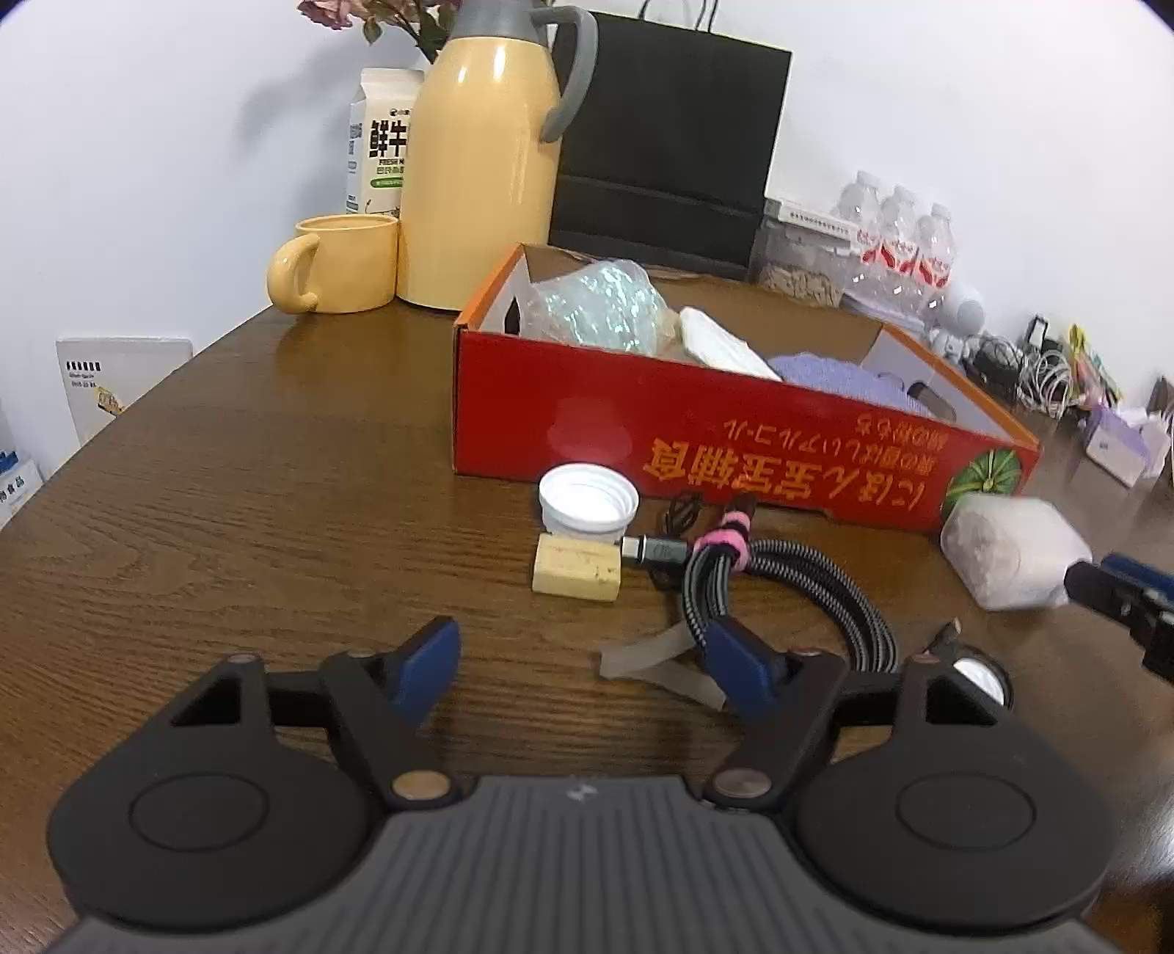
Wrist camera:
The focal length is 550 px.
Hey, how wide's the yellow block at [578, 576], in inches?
about 0.9 in
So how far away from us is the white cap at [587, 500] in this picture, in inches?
about 8.7 in
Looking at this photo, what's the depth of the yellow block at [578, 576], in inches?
about 7.6 in
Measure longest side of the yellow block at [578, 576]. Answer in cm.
about 3.1 cm
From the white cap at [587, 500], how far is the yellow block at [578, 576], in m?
about 0.039 m
